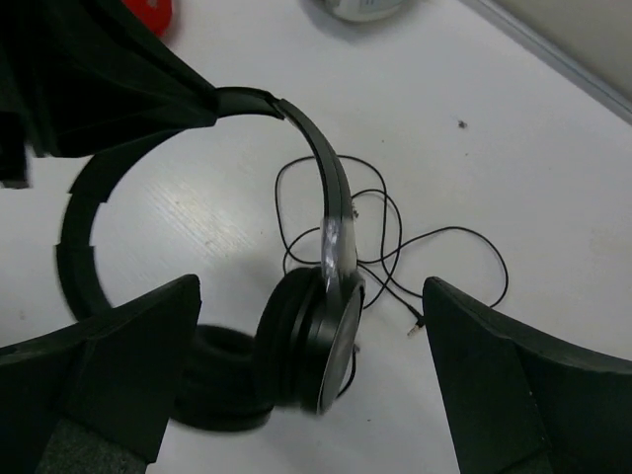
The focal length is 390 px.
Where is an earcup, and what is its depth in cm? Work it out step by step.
Position in the image: (215, 400)
Opposite edges: (217, 431), (243, 333)
Apparent span = sqrt((243 - 217)^2 + (431 - 333)^2) = 101 px
Actual span: about 4.9 cm
Distance = focal length * actual span / apparent span = 390 * 4.9 / 101 = 18.9 cm
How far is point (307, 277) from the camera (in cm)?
17.2
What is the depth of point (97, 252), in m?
0.39
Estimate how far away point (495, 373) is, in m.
0.09
